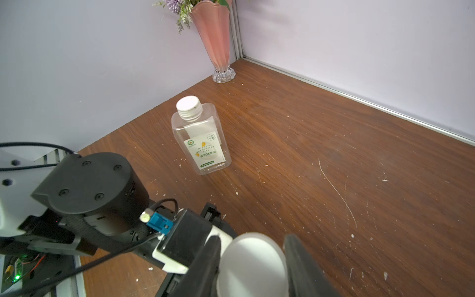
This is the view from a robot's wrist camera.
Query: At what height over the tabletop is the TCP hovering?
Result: ~21.3 cm.
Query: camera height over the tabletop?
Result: ~31.8 cm.
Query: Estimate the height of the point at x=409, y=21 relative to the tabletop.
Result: ~18.2 cm.
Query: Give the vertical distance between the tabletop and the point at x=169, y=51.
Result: ~12.6 cm.
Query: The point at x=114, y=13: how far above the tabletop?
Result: ~24.2 cm.
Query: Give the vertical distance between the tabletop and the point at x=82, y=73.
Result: ~15.1 cm.
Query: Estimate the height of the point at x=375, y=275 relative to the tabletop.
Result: ~0.0 cm.
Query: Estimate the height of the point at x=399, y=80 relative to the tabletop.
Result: ~7.1 cm.
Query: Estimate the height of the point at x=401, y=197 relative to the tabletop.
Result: ~0.0 cm.
